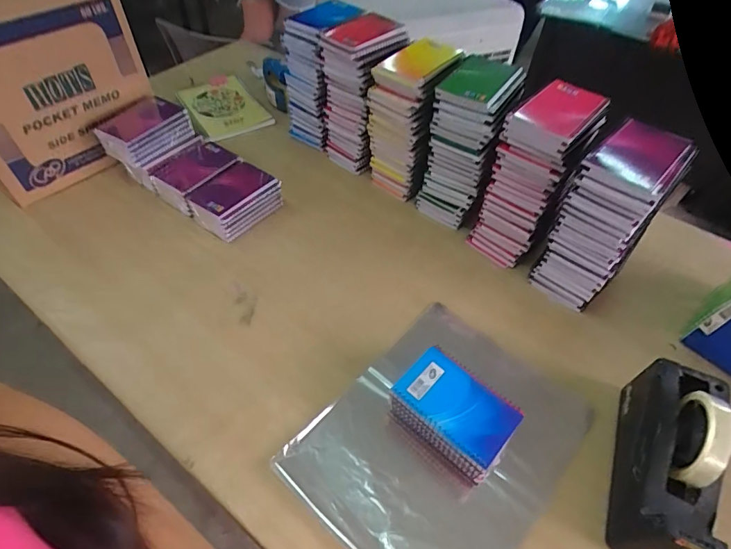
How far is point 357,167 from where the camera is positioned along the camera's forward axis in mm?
895

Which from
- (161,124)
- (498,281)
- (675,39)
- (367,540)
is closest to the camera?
(367,540)

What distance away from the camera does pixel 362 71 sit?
0.731m

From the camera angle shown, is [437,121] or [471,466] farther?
[437,121]

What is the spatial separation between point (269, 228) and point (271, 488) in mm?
443

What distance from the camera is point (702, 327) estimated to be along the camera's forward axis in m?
0.608

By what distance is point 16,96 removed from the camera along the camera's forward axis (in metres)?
0.682

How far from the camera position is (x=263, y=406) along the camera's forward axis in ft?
1.775

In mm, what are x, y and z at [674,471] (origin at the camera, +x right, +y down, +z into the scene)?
(322, 205, 447)

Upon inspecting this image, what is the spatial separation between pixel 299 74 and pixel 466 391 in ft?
2.337

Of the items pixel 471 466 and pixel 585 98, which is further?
pixel 585 98

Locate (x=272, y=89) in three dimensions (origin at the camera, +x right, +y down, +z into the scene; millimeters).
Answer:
(-230, -457, 1061)

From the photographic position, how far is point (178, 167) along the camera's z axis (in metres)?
0.837

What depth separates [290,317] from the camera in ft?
2.133

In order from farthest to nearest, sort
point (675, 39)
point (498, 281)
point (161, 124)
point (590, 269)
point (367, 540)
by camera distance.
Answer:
point (675, 39) → point (161, 124) → point (498, 281) → point (590, 269) → point (367, 540)

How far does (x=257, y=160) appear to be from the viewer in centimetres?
99.3

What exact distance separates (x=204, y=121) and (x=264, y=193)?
40.8 centimetres

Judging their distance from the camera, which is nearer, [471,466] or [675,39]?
[471,466]

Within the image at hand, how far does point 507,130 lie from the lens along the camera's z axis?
60.7 cm

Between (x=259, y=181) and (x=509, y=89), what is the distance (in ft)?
1.449

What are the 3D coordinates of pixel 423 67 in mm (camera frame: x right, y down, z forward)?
(90, -321, 664)

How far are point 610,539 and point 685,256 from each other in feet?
1.879

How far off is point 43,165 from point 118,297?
32.9cm
